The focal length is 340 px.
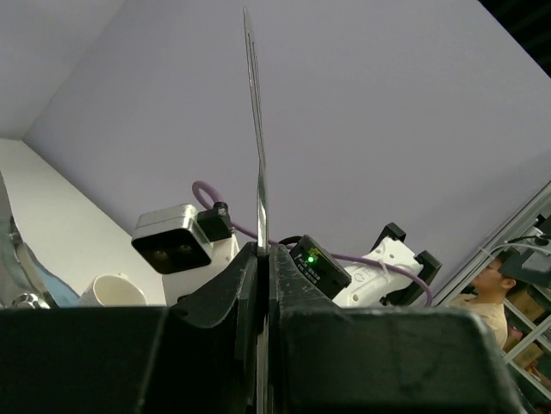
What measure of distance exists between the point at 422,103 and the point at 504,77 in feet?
0.612

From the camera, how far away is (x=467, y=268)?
0.799 m

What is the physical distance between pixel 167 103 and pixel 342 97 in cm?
41.1

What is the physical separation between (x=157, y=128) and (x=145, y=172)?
111 millimetres

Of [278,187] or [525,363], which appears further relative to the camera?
[525,363]

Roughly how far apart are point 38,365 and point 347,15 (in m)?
0.857

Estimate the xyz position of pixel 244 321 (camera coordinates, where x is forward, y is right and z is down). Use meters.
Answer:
(0.080, -0.008, 0.026)

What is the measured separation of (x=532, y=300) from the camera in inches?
116.47

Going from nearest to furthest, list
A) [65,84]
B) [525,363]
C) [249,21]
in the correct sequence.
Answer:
[249,21]
[65,84]
[525,363]

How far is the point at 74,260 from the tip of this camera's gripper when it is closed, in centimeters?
59.3

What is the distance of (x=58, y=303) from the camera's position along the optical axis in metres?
0.508

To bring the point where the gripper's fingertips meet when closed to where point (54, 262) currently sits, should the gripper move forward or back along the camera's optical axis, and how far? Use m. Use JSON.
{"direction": "forward", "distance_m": 0.420}

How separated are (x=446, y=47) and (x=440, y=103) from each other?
0.118 metres

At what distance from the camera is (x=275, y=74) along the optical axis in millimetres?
765

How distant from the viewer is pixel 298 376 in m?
0.030

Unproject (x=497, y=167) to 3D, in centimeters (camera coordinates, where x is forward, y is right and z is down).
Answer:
(77.0, 50.6, -10.2)

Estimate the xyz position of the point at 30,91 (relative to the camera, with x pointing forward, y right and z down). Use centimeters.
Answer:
(73.9, -54.9, -26.6)

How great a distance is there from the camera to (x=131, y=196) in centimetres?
83.4

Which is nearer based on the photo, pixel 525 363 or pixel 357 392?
pixel 357 392

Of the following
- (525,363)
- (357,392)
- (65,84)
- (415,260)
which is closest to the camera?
(357,392)

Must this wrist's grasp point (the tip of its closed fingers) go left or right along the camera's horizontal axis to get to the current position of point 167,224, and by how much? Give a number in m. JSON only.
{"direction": "left", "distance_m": 0.067}

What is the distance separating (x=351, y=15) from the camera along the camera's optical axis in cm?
73.9

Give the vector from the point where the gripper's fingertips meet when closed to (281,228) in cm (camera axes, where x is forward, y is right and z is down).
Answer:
(66.3, 1.5, 2.3)

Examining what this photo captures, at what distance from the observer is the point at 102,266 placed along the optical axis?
65.6 centimetres

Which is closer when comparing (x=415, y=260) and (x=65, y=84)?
(x=415, y=260)

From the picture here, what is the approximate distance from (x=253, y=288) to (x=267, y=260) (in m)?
0.025

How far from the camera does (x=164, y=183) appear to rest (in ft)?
2.712
